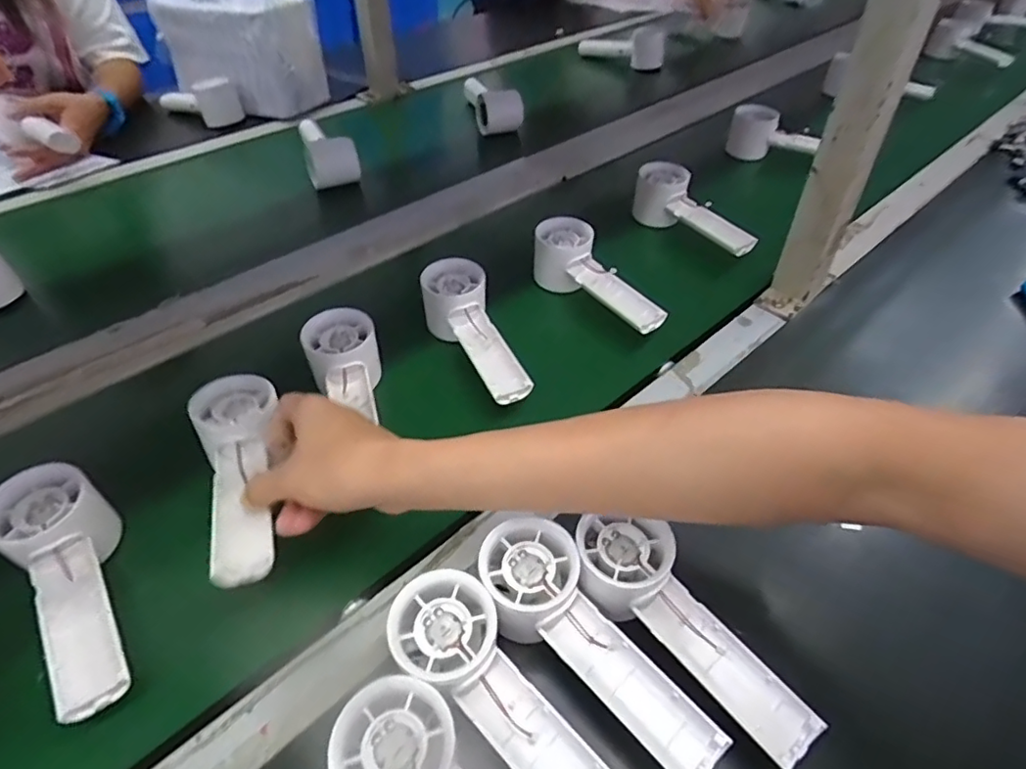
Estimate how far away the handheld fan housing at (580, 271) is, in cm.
56.6
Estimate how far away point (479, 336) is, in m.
0.483
